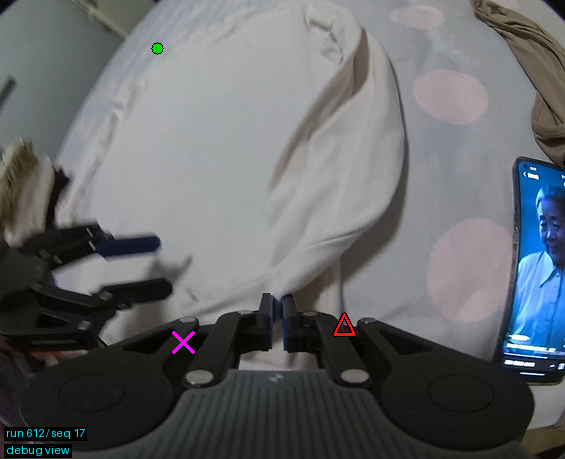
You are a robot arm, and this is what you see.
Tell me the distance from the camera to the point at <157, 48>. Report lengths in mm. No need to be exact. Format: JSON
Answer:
{"result_mm": 542}
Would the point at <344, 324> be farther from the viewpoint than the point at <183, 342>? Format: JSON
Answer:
{"result": true}
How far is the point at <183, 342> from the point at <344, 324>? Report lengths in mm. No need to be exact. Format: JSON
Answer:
{"result_mm": 130}
